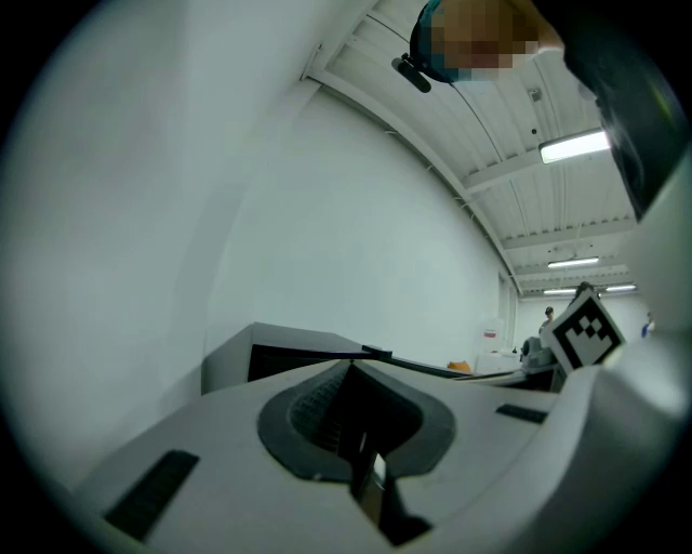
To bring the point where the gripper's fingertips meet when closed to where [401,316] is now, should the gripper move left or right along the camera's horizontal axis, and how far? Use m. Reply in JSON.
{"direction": "right", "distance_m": 0.377}

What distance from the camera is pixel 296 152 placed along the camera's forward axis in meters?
0.79

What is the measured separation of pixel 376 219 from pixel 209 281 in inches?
39.29

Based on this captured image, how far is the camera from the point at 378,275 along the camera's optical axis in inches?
39.96

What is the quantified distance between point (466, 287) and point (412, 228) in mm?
1168

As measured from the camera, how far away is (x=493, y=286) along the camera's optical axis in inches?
95.82

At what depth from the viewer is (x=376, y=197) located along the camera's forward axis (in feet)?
3.57

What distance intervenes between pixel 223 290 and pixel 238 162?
0.59 m

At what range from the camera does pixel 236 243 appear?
1.951ft

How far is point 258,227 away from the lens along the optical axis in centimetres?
65.6

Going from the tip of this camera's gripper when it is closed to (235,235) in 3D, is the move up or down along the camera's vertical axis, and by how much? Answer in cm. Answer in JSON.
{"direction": "up", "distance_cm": 22.6}

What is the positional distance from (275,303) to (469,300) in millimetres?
2182

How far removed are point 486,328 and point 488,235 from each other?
5.917 ft

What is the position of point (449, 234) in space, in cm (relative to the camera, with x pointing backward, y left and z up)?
(-164.1, -116.3, 48.0)

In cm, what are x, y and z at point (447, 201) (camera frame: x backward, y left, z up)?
(-173.9, -125.0, 93.2)

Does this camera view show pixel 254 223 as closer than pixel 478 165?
Yes

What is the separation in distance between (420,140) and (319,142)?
115.1cm

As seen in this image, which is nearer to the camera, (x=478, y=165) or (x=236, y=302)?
(x=236, y=302)

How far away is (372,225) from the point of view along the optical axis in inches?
40.64

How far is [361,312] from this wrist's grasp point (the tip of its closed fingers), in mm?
824

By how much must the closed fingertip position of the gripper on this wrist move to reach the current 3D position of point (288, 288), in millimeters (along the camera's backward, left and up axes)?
(-595, 269, 1)

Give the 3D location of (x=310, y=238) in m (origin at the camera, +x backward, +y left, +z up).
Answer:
(-0.795, 0.179, 0.191)

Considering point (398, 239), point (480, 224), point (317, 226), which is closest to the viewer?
point (317, 226)

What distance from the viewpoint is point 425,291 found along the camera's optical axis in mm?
1266

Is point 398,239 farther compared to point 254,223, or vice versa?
point 398,239

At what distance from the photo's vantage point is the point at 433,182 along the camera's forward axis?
1620 mm

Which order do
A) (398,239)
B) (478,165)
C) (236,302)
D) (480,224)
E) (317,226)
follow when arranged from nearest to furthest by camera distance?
(236,302), (317,226), (398,239), (478,165), (480,224)
